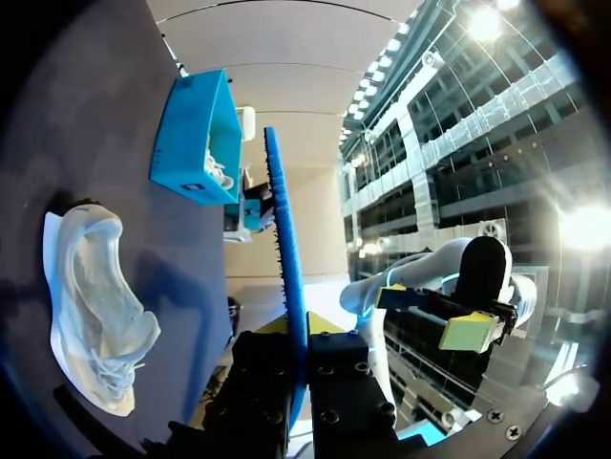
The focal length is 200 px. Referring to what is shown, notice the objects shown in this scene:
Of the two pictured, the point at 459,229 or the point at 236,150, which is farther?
the point at 459,229

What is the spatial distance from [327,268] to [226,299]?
1651mm

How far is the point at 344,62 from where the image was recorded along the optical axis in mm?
1337

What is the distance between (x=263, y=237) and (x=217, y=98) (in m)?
2.023

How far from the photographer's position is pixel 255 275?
232.9 centimetres

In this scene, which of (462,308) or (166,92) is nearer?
(462,308)

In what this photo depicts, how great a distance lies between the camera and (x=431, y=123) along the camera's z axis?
4.038m

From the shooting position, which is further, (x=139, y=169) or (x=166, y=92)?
(x=166, y=92)

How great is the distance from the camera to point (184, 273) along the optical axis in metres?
0.519

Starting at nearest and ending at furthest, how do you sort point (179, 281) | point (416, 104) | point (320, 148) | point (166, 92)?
1. point (166, 92)
2. point (179, 281)
3. point (320, 148)
4. point (416, 104)

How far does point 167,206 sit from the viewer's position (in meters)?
0.425

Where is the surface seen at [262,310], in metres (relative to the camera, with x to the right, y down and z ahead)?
(-0.486, 0.887, 2.226)

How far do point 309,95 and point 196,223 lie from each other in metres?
2.006

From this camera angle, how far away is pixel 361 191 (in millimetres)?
7122

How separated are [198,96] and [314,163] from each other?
8.401 feet

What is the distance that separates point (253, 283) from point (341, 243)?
1.205 m

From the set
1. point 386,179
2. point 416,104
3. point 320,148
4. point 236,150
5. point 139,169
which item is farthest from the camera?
point 386,179

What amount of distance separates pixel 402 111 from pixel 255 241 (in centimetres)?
549.9

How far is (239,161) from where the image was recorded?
2.342 feet

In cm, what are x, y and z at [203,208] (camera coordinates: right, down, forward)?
(-37.8, -9.7, 69.7)

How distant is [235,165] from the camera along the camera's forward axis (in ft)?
2.329

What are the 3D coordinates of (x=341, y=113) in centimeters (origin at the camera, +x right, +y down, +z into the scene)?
(47.8, -153.3, 220.0)

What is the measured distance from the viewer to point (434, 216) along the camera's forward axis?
171.43 inches
